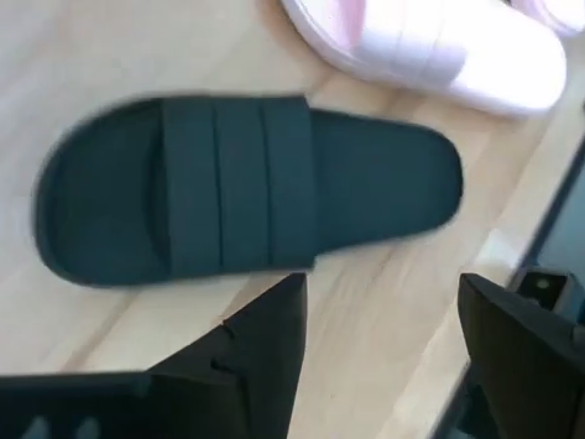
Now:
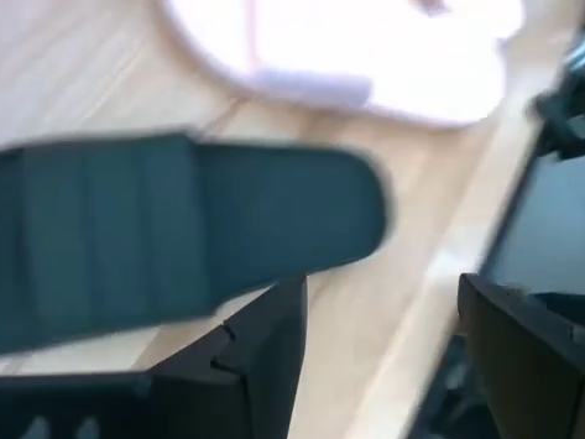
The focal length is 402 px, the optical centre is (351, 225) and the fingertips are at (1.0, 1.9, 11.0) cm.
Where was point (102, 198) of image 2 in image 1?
[235, 151]
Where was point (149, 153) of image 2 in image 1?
[275, 113]
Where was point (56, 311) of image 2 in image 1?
[187, 249]
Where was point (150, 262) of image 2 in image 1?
[272, 213]
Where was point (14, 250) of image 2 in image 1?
[143, 193]
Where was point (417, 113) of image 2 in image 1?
[493, 96]
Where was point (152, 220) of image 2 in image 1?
[277, 175]
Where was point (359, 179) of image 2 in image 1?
[438, 156]
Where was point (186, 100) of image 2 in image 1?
[284, 69]
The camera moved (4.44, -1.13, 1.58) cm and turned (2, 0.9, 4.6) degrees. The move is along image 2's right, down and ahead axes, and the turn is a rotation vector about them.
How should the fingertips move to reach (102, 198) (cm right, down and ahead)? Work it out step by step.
In image 1: (235, 151)
Lens distortion: small
Without the rotation = (235, 151) rotated by (-2, -0.9, -4.6) degrees = (224, 175)
Disparity in x = 224 - 102 = 122 px
Pixels from centre = 224 - 351 = -127 px
Depth = (focal length * move right - pixels from centre * move ahead) / disparity = (402 * 4.44 - (-127) * 1.58) / 122 = (1784.88 - (-200.66)) / 122 = 1985.54 / 122 = 16.3 cm
Right of the camera ≈ -10.3 cm
Down from the camera ≈ -1.1 cm
Offset = (right, down, depth) - fingertips = (-10.3, -1.1, 16.3) - (1.0, 1.9, 11.0) = (-11.3, -3.0, 5.3) cm
Would the fingertips close on that exact spot? no
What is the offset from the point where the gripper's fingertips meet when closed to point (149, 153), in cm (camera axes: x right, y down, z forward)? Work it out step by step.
In image 1: (275, 113)
Lens distortion: small
Without the rotation = (275, 113) rotated by (-2, -0.9, -4.6) degrees = (261, 134)
Disparity in x = 261 - 149 = 112 px
Pixels from centre = 261 - 351 = -90 px
Depth = (focal length * move right - pixels from centre * move ahead) / disparity = (402 * 4.44 - (-90) * 1.58) / 112 = (1784.88 - (-142.2)) / 112 = 1927.08 / 112 = 17.2 cm
Right of the camera = (x - centre x) * depth / focal length = (149 - 351) * 17.2 / 402 = -8.6 cm
Down from the camera = (y - centre y) * depth / focal length = (153 - 225) * 17.2 / 402 = -3.1 cm
Offset = (right, down, depth) - fingertips = (-8.6, -3.1, 17.2) - (1.0, 1.9, 11.0) = (-9.6, -5.0, 6.2) cm
Would the fingertips close on that exact spot? no
